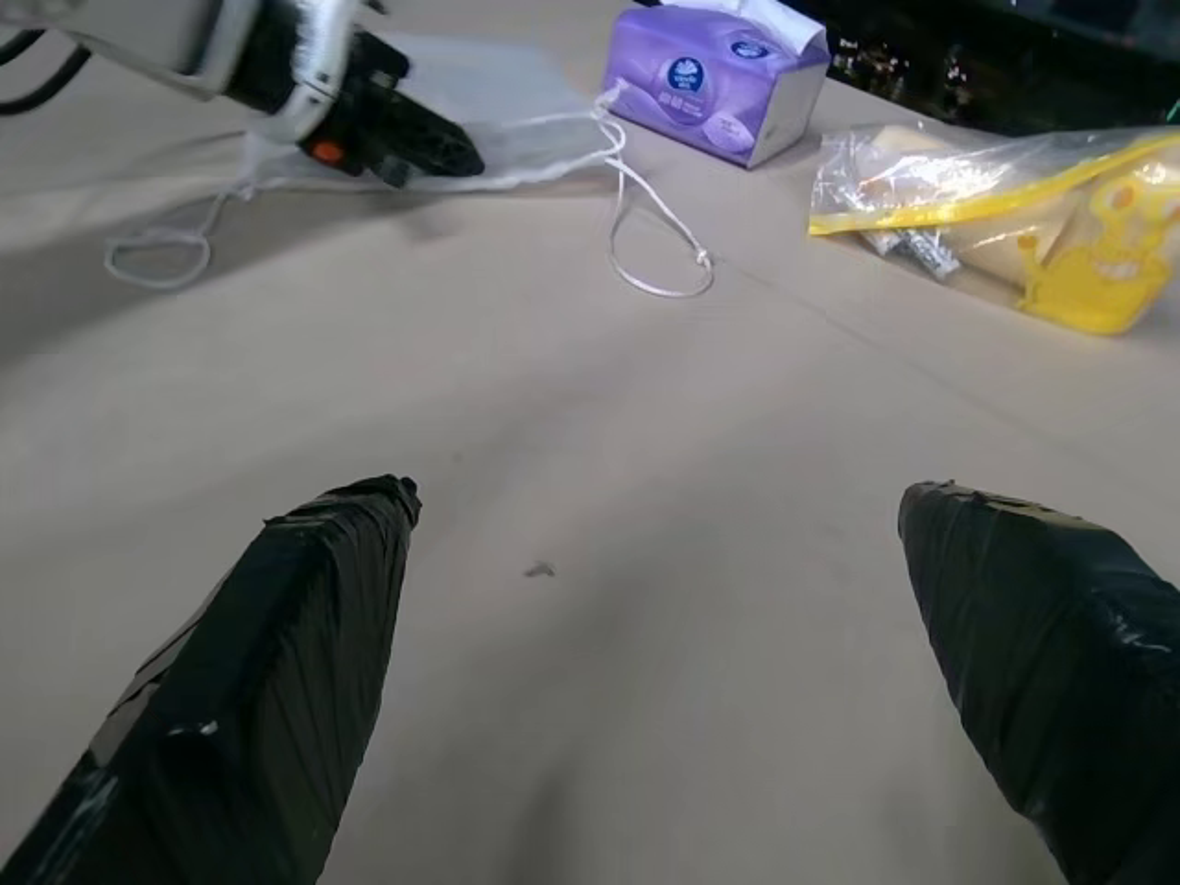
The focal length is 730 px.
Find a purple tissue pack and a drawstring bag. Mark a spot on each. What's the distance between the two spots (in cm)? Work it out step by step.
Purple tissue pack: at (710, 78), depth ≈ 44.6 cm
Drawstring bag: at (539, 133), depth ≈ 44.1 cm
Offset in the image plane ≈ 11.1 cm
Depth offset = 44.6 − 44.1 = 0.5 cm
Distance = √(offset in the image plane² + depth offset²) = √(11.1² + 0.5²) = 11.1 cm
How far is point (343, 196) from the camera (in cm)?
35.8
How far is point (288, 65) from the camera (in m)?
0.291
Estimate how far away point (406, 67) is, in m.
0.332
